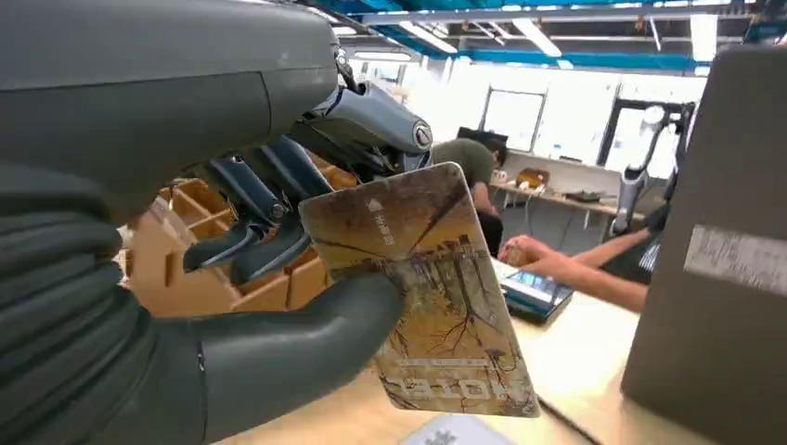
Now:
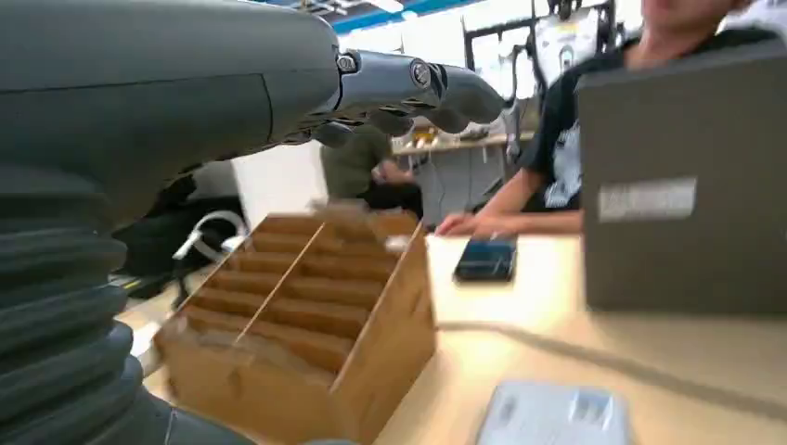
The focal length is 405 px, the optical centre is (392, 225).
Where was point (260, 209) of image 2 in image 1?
hidden
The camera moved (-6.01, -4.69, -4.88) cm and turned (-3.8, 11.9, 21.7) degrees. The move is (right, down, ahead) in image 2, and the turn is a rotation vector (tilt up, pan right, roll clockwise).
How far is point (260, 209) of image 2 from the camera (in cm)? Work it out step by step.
In image 1: hidden, so can't triangulate
Depth by eye: about 65.6 cm
